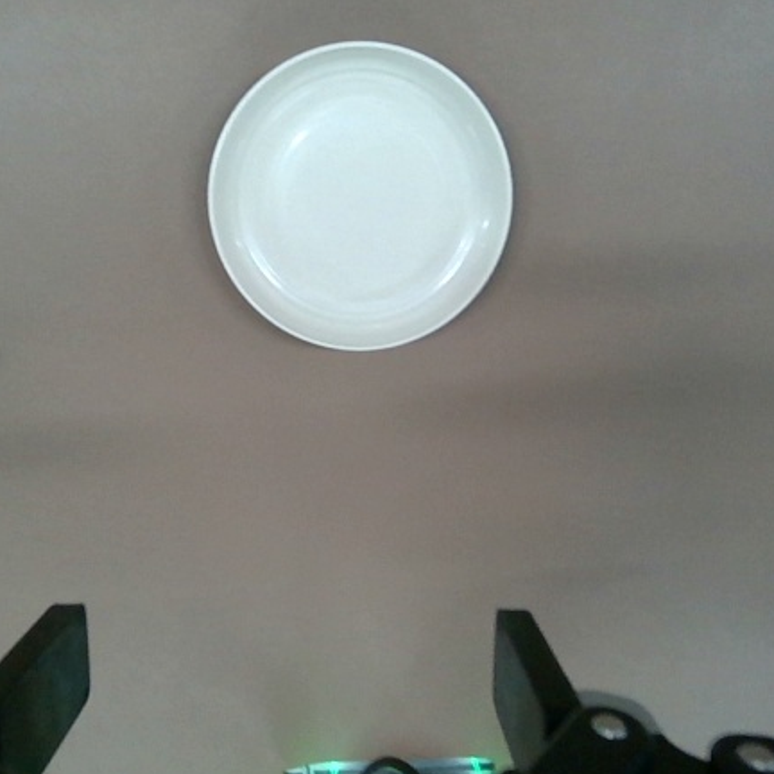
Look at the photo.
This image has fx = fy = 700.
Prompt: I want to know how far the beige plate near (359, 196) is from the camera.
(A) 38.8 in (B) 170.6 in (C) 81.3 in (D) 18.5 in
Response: (D)

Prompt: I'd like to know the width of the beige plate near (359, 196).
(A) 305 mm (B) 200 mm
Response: (B)

